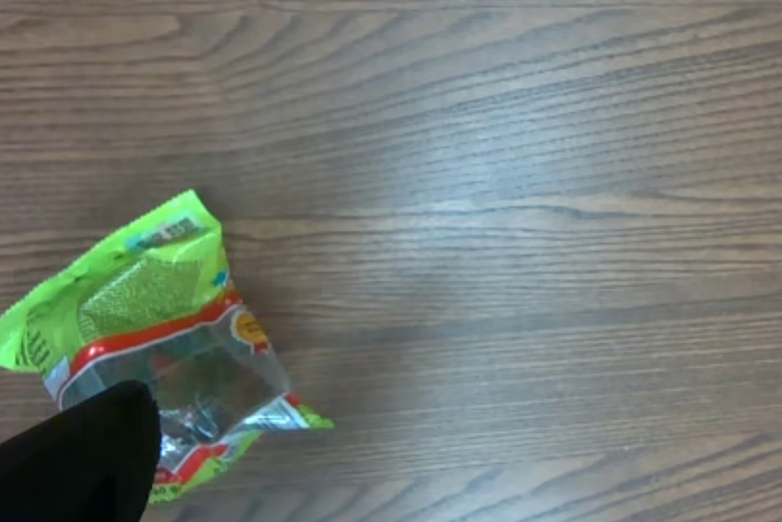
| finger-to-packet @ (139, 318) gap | 27.4 cm |
